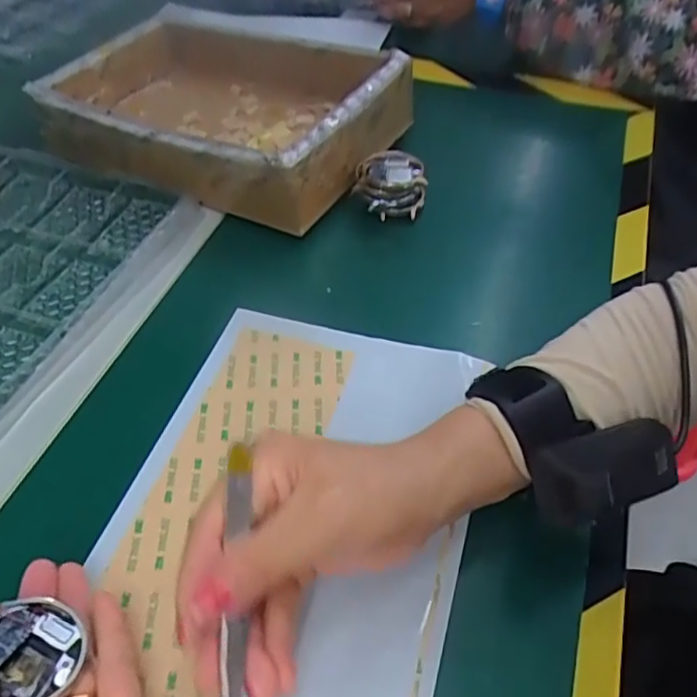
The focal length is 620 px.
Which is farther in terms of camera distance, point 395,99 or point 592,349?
point 395,99

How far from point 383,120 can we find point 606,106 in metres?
0.27

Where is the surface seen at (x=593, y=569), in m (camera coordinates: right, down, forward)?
(0.116, 0.105, 0.296)

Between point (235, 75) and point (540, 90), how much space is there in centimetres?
30.7

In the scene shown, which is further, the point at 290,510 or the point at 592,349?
the point at 592,349

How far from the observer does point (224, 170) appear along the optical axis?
0.42m

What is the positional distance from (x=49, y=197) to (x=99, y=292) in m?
0.12

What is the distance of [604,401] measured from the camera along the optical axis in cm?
29.6

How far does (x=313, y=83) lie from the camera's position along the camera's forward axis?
542mm

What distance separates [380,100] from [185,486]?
31.8 centimetres

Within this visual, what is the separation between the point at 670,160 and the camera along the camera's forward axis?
0.66 meters

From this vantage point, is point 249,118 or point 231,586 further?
point 249,118

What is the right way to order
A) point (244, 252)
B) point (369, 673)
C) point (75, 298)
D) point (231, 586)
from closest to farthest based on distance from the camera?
point (231, 586) → point (369, 673) → point (75, 298) → point (244, 252)

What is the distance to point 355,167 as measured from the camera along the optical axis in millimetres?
469

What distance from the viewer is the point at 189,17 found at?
2.510 ft

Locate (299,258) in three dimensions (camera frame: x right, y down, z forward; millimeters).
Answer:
(-38, -71, 486)

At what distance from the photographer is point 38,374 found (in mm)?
368

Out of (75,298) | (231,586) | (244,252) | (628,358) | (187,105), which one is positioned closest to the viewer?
(231,586)

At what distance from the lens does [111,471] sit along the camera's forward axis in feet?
1.27

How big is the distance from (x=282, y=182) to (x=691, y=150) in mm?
481

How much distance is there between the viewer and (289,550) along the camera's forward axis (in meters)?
0.23

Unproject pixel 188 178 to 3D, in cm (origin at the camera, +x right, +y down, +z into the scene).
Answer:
(-11.7, -12.4, 45.3)

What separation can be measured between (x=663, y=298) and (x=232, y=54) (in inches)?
17.32
